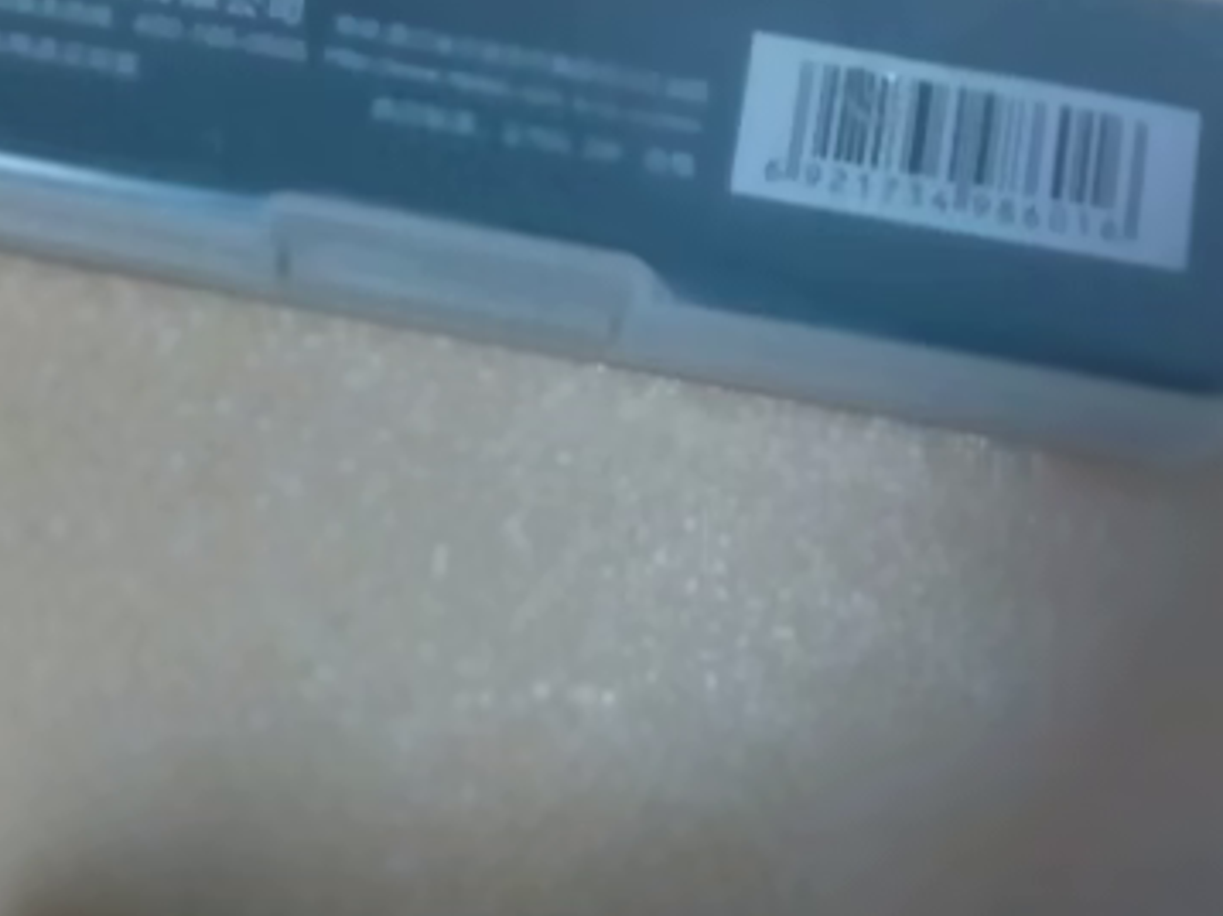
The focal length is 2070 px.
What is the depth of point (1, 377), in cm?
14.7
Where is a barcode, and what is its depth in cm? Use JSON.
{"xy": [869, 135], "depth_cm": 14.1}
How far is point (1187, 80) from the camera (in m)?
0.14
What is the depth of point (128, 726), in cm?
14.2
